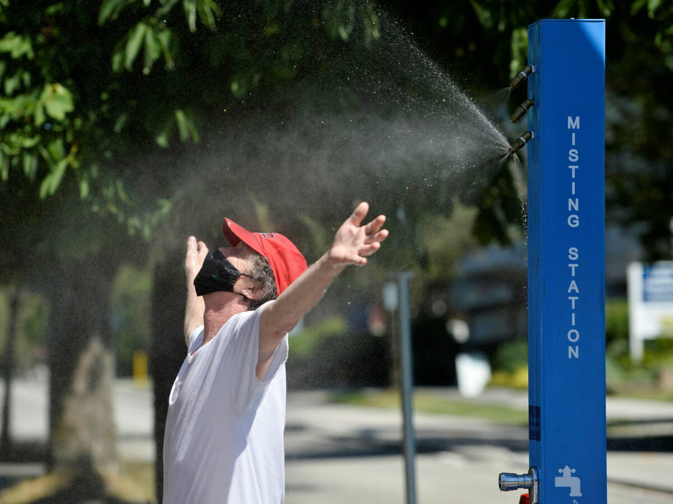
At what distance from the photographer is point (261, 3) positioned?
24.3 feet

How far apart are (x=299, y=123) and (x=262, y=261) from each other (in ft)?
10.2

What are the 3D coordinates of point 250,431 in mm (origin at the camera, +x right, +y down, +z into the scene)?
(-246, 514, 4762)

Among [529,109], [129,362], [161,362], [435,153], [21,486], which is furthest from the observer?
[129,362]

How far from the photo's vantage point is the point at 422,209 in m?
8.64

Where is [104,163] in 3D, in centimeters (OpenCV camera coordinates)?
(-114, -44, 820)

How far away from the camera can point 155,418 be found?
9258 millimetres

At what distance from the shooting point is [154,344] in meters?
9.06

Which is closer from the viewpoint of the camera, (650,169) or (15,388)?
(15,388)

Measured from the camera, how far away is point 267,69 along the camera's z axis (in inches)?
307

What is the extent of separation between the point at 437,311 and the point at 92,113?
66177mm

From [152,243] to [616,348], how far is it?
39102 millimetres

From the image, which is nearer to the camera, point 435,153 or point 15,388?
point 435,153

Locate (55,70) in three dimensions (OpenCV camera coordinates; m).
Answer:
(-1.34, -0.86, 7.93)

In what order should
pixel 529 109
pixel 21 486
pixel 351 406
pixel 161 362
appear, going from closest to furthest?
pixel 529 109 → pixel 161 362 → pixel 21 486 → pixel 351 406

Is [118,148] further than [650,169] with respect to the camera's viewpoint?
No

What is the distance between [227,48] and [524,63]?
72.2 inches

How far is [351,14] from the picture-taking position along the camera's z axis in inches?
289

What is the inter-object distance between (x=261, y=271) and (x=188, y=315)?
0.85m

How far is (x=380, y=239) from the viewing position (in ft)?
13.2

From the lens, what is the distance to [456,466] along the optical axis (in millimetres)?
21547

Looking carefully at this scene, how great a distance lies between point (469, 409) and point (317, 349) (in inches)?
1206

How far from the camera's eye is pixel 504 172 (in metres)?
9.98
